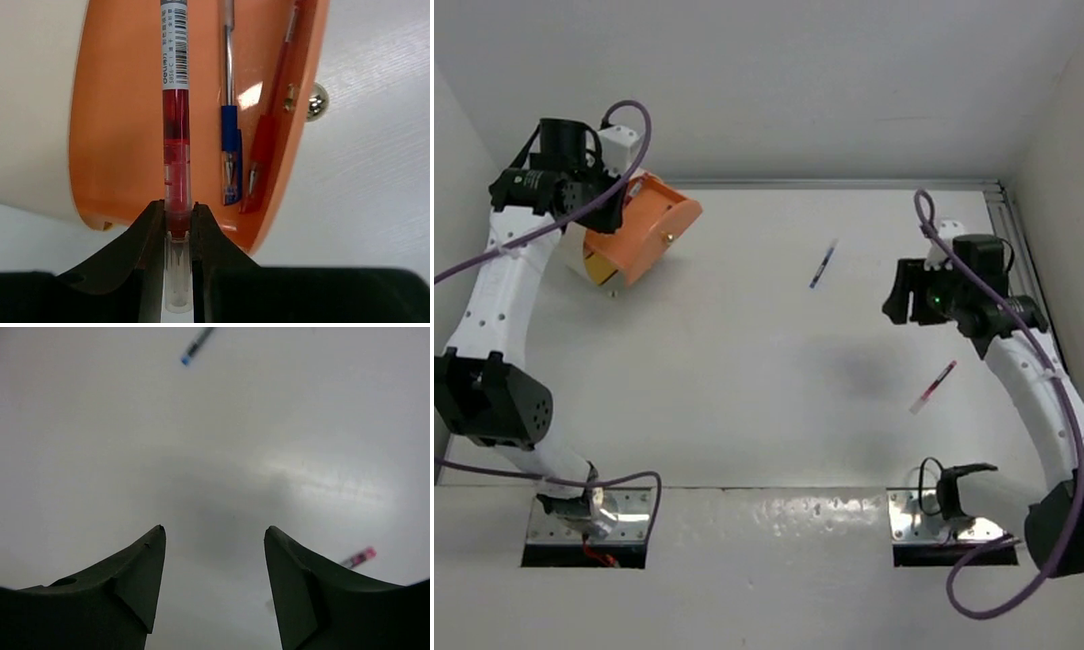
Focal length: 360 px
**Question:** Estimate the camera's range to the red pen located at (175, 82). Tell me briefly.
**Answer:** Roughly 12.8 cm from the viewpoint.

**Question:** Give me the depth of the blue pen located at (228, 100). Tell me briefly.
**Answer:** Around 22.9 cm.

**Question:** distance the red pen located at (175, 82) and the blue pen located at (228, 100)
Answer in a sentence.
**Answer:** The distance is about 10.4 cm.

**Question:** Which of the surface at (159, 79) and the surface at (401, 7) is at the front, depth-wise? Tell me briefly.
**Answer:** The surface at (159, 79).

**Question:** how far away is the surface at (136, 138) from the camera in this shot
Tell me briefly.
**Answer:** Close to 23.5 cm.

